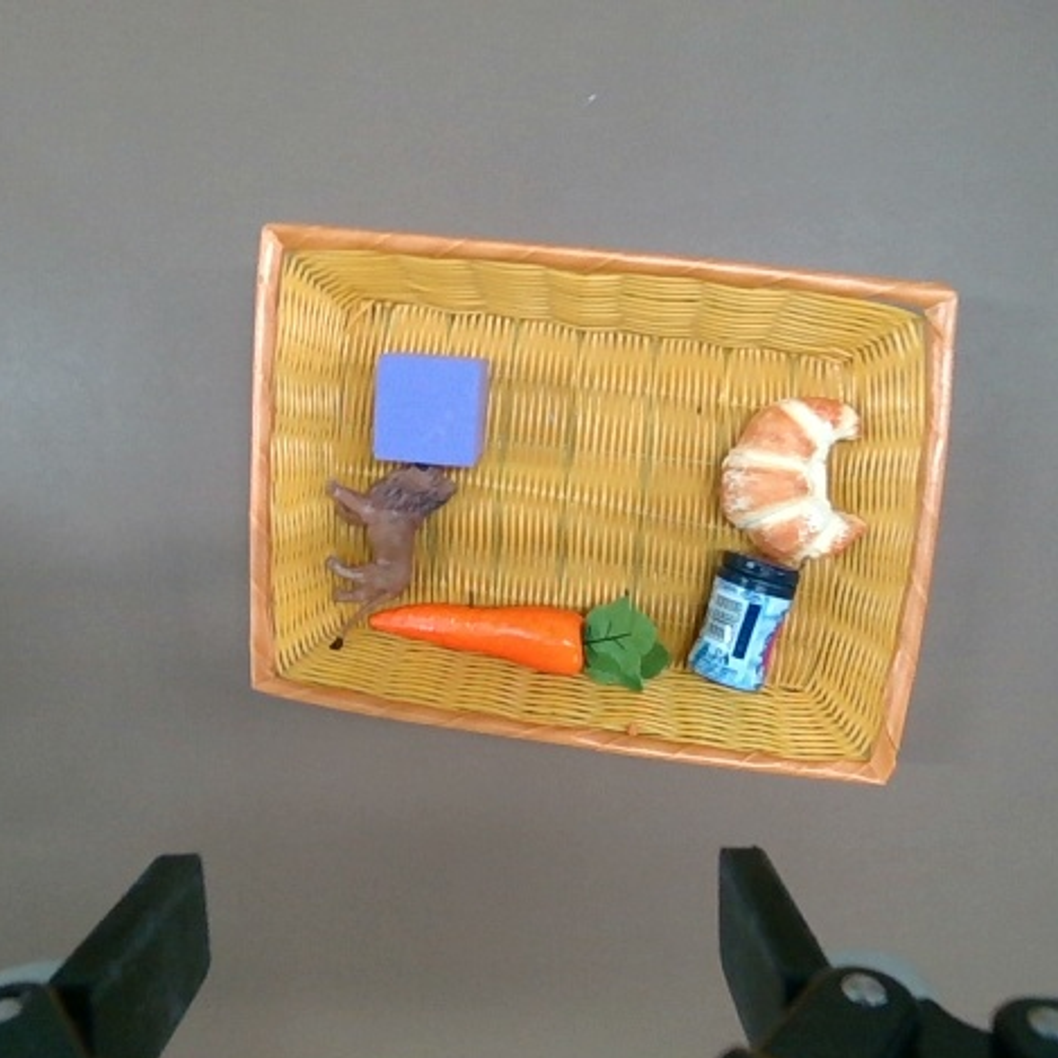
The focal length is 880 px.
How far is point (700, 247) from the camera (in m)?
0.533
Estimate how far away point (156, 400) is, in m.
0.584
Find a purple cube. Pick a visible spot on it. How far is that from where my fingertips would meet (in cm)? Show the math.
Where the fingertips would meet: pixel (466, 863), depth ~ 16.4 cm
Purple cube: pixel (431, 400), depth ~ 50.1 cm
Forward = object depth - fingertip depth = 50.1 - 16.4 = 33.7 cm
Right of the fingertips ~ -4.2 cm
Down from the fingertips ~ -14.3 cm
Distance = sqrt(forward**2 + right**2 + down**2) = sqrt(33.7**2 + (-4.2)**2 + (-14.3)**2) = 36.8 cm
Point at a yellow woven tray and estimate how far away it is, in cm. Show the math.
Pixel: (632, 362)
Opposite edges: (253, 465), (935, 536)
Size in pixels = sqrt((935 - 253)**2 + (536 - 465)**2) = 686 px
Actual size ~ 38.9 cm
Distance from the camera = focal length * actual size / size in pixels = 880 * 38.9 / 686 = 49.9 cm
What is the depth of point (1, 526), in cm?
60.7
